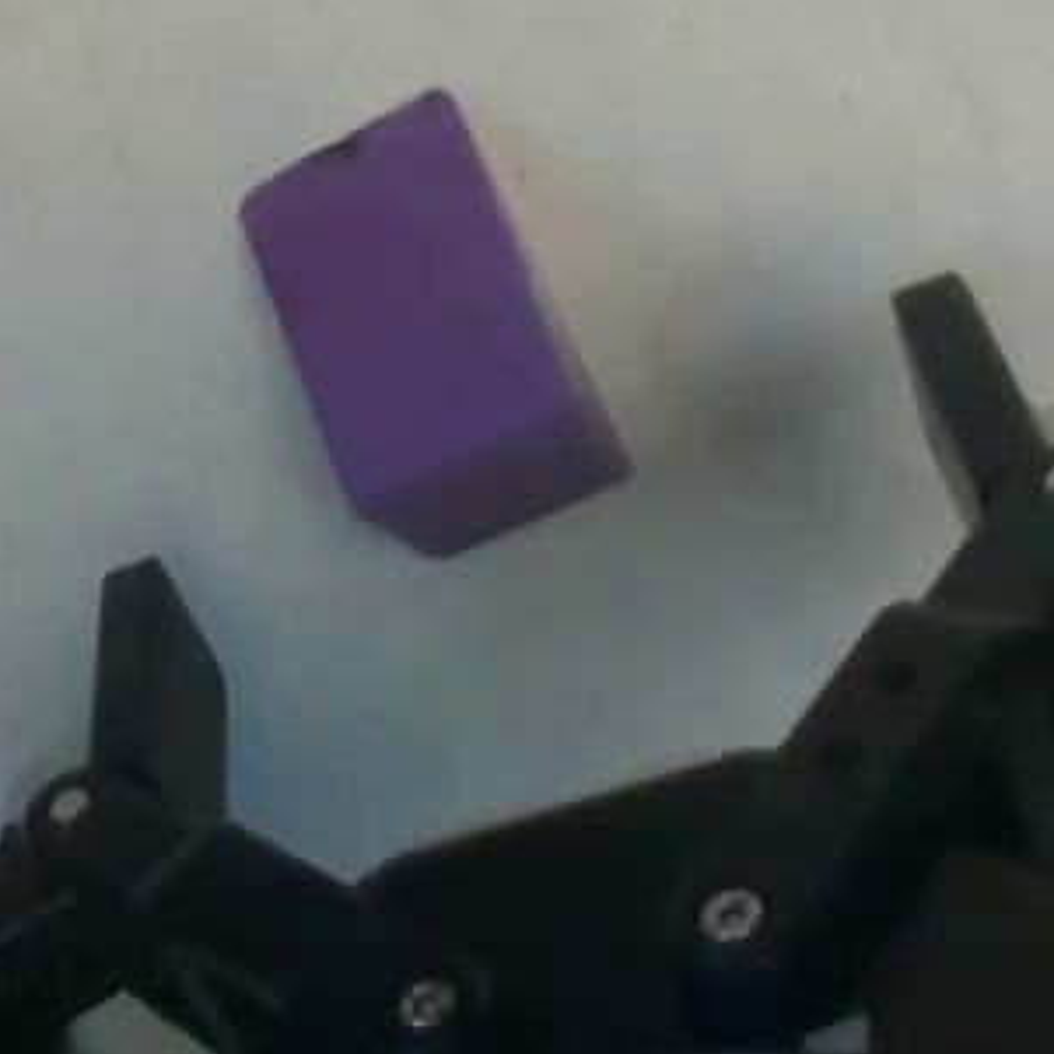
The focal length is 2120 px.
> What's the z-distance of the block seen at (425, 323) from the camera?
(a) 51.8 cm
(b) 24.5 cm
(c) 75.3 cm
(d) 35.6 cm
b
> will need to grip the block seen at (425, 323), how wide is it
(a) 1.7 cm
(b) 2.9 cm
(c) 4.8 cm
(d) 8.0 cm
b
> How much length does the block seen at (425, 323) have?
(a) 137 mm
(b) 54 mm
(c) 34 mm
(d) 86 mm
b
